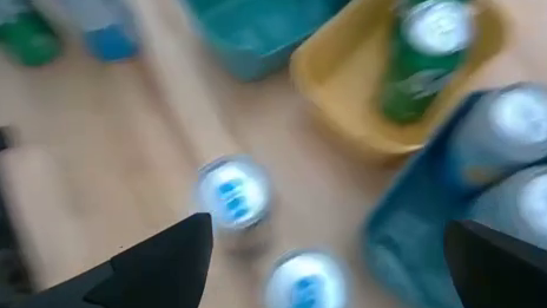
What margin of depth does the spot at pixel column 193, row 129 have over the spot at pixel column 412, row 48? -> It's 10.2 cm deeper.
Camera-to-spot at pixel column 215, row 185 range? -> 24.2 cm, roughly.
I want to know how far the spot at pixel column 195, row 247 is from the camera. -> 9.1 cm, roughly.
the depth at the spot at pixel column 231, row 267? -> About 35.7 cm from the camera.
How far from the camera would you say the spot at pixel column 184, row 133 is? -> Looks like 41.1 cm.
